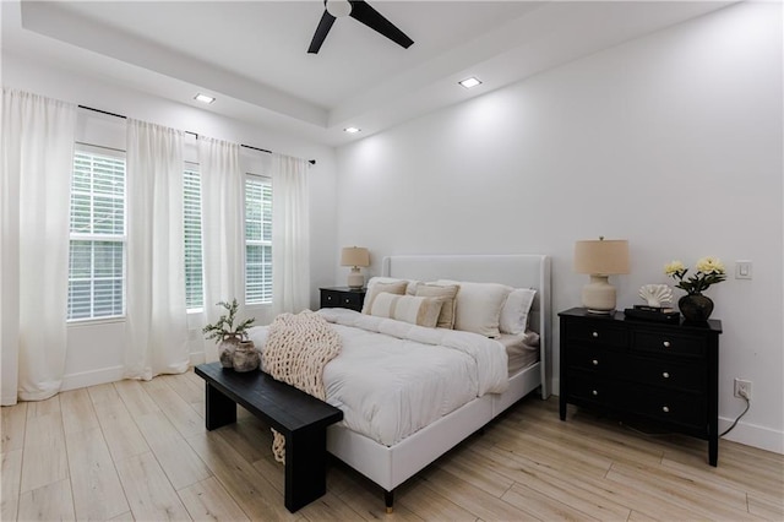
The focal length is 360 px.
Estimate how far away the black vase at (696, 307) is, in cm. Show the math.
Endpoints: (678, 307), (714, 307)
Actual span ≈ 22.5 cm
Apparent span = 714 - 678 = 36 px
Depth = focal length * actual span / apparent span = 360 * 22.5 / 36 = 225.0 cm
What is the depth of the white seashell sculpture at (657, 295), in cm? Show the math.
Endpoints: (638, 294), (672, 294)
Actual span ≈ 23.5 cm
Apparent span = 672 - 638 = 34 px
Depth = focal length * actual span / apparent span = 360 * 23.5 / 34 = 248.8 cm
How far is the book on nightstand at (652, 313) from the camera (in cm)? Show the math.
Endpoints: (623, 311), (680, 317)
Actual span ≈ 37.6 cm
Apparent span = sqrt((680 - 623)^2 + (317 - 311)^2) = 57 px
Depth = focal length * actual span / apparent span = 360 * 37.6 / 57 = 237.5 cm
